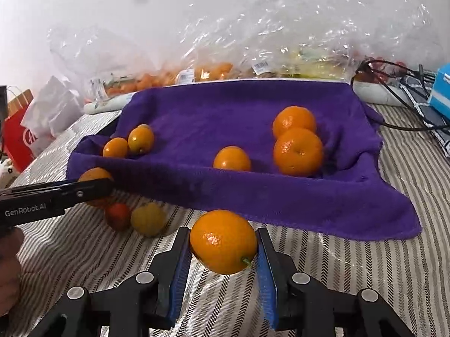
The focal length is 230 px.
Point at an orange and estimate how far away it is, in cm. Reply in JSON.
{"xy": [223, 242], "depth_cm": 10.2}
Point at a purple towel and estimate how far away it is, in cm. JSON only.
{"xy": [194, 120], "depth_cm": 32.2}
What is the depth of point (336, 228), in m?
0.147
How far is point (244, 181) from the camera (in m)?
0.163
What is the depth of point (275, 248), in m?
0.153
